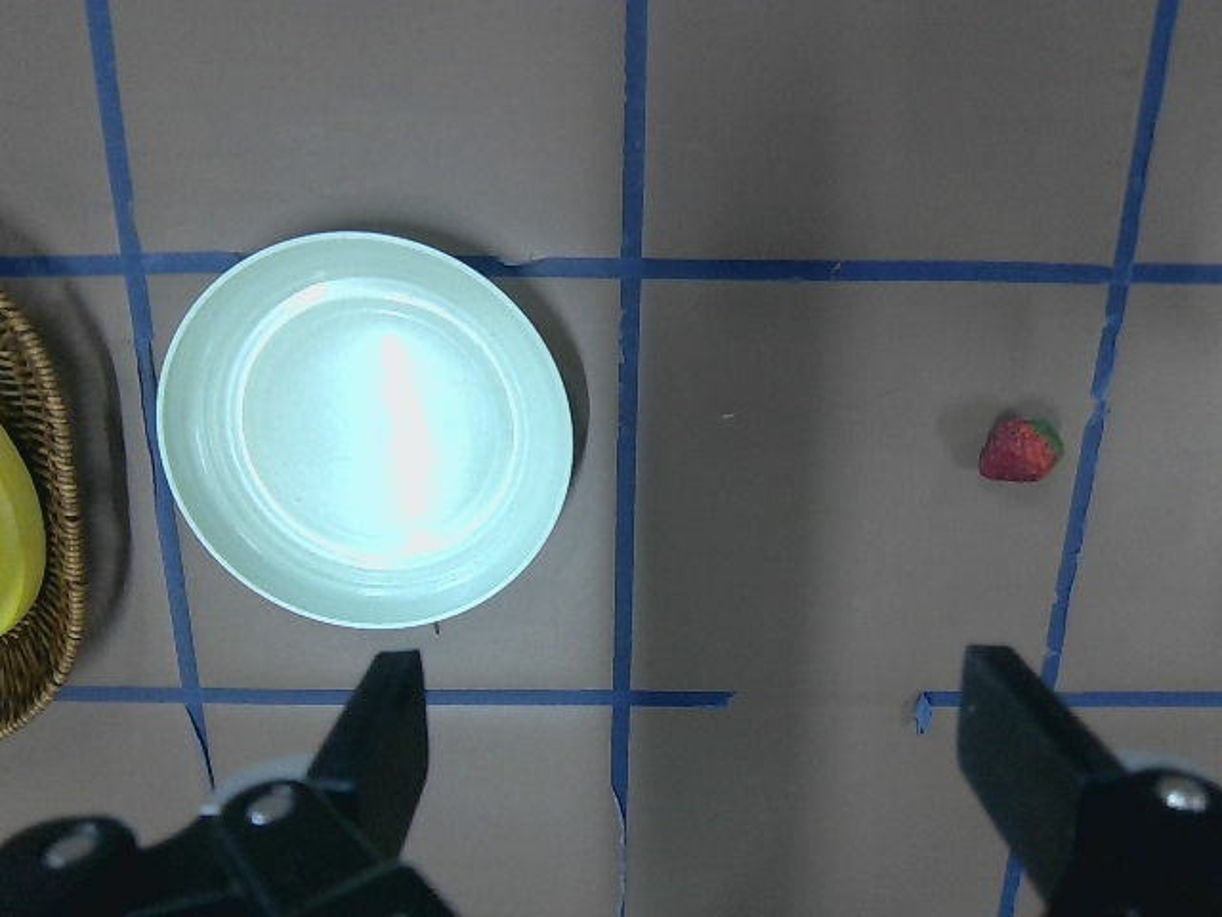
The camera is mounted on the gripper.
Taking depth into account, the strawberry at (x=1024, y=447) and the plate at (x=367, y=425) are 322 millimeters apart.
Width-wise, the plate at (x=367, y=425) comes in at 198 millimeters.
From the lens, the strawberry is about 431 millimeters away.
